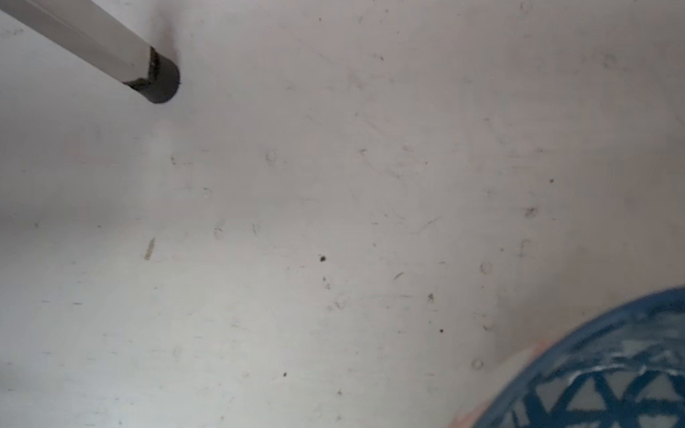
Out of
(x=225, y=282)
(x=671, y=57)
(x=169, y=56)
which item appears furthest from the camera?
(x=169, y=56)

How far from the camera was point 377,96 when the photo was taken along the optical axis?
6.28 inches

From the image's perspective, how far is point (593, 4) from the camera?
0.465 feet

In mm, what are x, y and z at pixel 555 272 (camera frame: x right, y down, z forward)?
(67, 17, 133)

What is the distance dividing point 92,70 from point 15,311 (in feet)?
0.30

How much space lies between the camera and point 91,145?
19.3 cm

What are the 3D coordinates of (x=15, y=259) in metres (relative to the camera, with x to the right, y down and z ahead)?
(-0.126, 0.019, 0.197)

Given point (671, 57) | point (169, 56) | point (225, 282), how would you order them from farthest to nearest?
1. point (169, 56)
2. point (225, 282)
3. point (671, 57)

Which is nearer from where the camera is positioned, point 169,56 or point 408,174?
point 408,174

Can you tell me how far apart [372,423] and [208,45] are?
0.459 ft

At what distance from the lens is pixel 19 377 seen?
18.9cm

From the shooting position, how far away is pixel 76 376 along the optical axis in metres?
0.18

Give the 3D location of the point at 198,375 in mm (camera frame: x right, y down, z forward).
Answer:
(-50, 55, 165)

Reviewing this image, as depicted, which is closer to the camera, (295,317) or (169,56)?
(295,317)

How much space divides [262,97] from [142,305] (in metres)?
0.08

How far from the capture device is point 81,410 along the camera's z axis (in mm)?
178

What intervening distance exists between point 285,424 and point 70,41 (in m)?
0.13

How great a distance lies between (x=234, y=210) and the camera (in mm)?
170

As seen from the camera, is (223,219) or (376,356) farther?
(223,219)

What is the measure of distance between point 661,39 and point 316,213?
121 millimetres

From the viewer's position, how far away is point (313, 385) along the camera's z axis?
0.499 feet

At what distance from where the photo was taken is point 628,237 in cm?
12.8

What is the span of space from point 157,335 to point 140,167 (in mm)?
59
